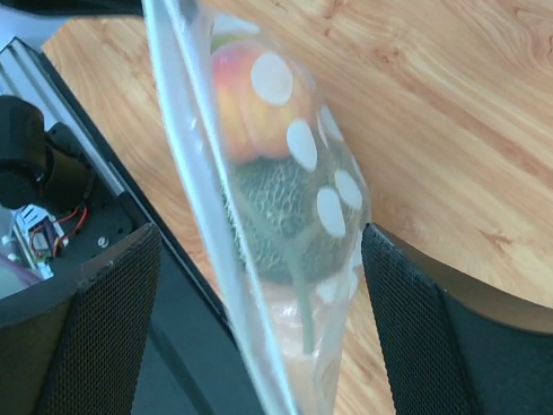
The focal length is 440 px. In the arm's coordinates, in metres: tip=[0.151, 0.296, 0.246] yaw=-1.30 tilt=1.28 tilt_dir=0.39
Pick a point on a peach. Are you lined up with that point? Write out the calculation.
Peach: pixel (263, 91)
Going straight down, the gripper lands at: (366, 310)
Error right in the image ~ -0.021 m
Error up in the image ~ 0.100 m
Image right, in the arm's axes = (cos(yaw), sin(yaw)) = (cos(-1.30), sin(-1.30)) = (0.267, -0.964)
Image up, in the arm's axes = (-sin(yaw), cos(yaw)) = (0.964, 0.267)
Move = error right * image right + error up * image up = -0.021 * (0.267, -0.964) + 0.100 * (0.964, 0.267) = (0.091, 0.047) m
Target = tip + move = (0.151, 0.296) + (0.091, 0.047) = (0.242, 0.343) m
Distance to move = sqrt(0.091**2 + 0.047**2) = 0.102 m
Lined up (within 0.02 m)? 0.102 >= 0.02, so no
